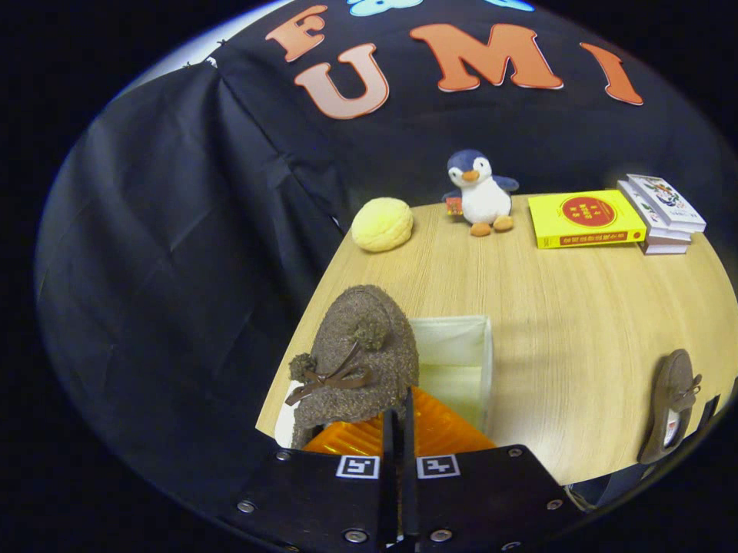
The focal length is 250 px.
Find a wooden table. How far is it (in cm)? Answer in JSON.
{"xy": [590, 322], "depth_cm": 33.3}
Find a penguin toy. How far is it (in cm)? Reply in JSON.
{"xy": [480, 191], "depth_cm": 51.6}
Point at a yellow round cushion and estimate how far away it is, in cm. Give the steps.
Pixel: (381, 223)
Edges: (351, 225), (413, 225)
Size in the image = 413 − 351 = 62 px
Actual size ≈ 15.2 cm
Depth = focal length × actual size / size in the image = 250 × 15.2 / 62 = 61.3 cm
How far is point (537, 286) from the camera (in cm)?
42.2
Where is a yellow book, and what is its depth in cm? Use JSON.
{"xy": [586, 219], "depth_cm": 41.6}
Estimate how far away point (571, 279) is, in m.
0.399
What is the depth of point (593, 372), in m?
0.279
